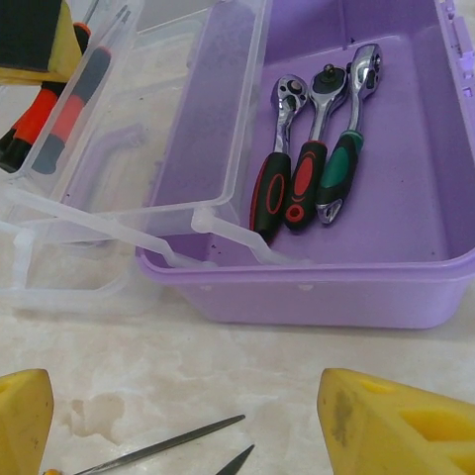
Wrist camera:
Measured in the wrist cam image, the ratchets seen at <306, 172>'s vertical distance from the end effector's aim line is 4 mm up.
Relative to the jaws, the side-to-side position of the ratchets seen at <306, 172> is 79 mm right.
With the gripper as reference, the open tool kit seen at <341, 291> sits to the right.
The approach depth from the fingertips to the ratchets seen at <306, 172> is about 174 mm.
